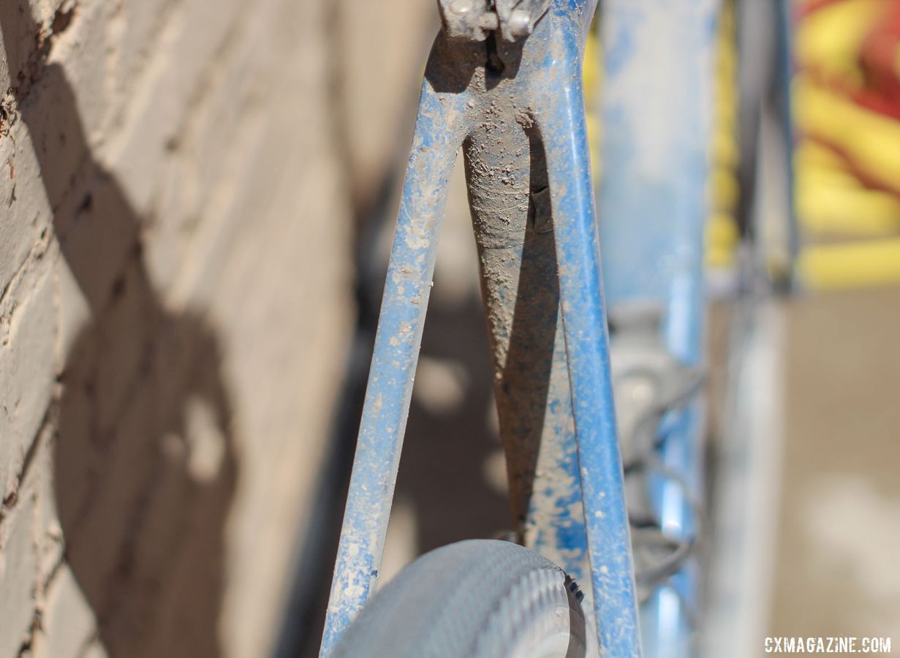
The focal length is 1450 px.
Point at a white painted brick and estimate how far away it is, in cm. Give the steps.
Position in the image: (45, 505)
Opposite edges: (45, 425), (47, 579)
Size in the image = sqrt((47 - 45)**2 + (579 - 425)**2) = 154 px
True size ~ 5.5 cm
Distance from the camera = focal length * true size / size in the image = 1450 * 5.5 / 154 = 51.8 cm
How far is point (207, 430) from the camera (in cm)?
66.8
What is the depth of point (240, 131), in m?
0.68
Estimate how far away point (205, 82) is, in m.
0.64
